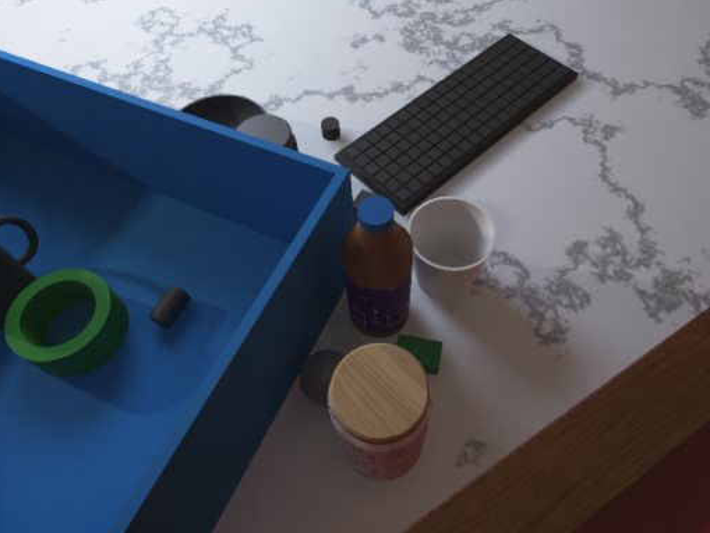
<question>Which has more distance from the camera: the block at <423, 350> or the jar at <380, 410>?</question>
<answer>block</answer>
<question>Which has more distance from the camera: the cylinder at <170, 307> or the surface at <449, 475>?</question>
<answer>cylinder at <170, 307></answer>
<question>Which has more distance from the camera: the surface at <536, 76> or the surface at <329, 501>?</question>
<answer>surface at <536, 76></answer>
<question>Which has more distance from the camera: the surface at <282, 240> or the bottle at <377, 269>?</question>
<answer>surface at <282, 240></answer>
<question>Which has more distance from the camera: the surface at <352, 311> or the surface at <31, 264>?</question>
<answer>surface at <31, 264></answer>
